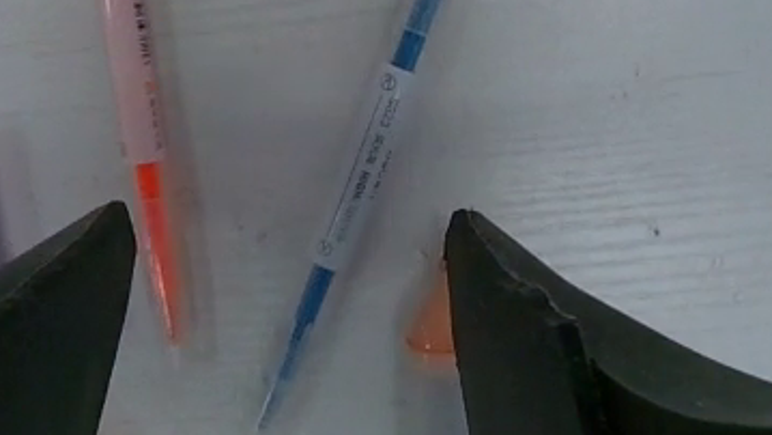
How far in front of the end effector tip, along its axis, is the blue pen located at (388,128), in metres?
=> Roughly 0.042 m
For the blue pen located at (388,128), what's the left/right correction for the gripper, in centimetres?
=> 2.1 cm right
